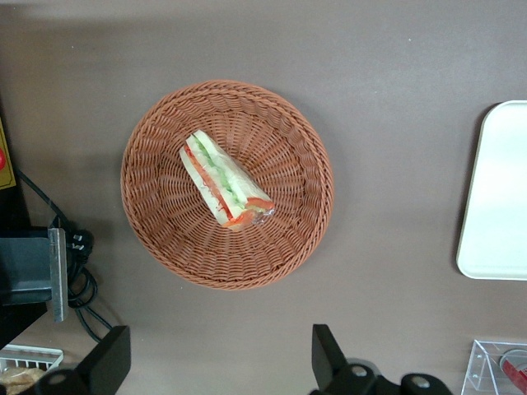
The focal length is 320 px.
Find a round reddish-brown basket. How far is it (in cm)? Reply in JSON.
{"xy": [165, 239], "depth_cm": 48.2}
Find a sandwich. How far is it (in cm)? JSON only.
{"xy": [224, 183], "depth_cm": 38.1}
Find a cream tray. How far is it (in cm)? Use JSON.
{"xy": [498, 198], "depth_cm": 46.4}
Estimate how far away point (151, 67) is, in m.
0.45
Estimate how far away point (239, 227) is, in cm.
37.7
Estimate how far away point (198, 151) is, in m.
0.42
